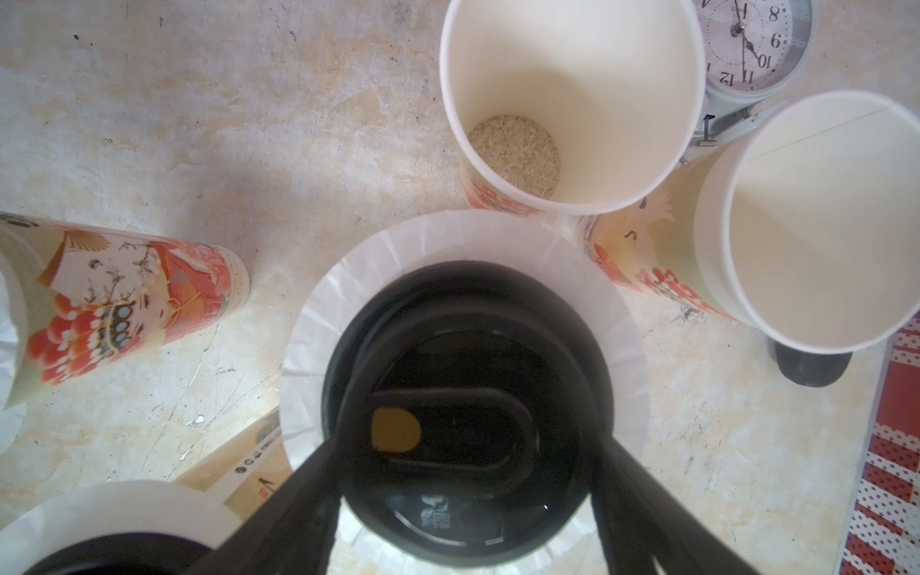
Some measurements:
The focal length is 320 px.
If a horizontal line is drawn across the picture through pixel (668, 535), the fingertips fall above it.
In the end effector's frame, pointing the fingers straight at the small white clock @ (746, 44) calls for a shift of 0.21 m to the right and 0.13 m up.
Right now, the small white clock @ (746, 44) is 0.33 m from the gripper tips.
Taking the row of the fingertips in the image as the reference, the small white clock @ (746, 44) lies above it.
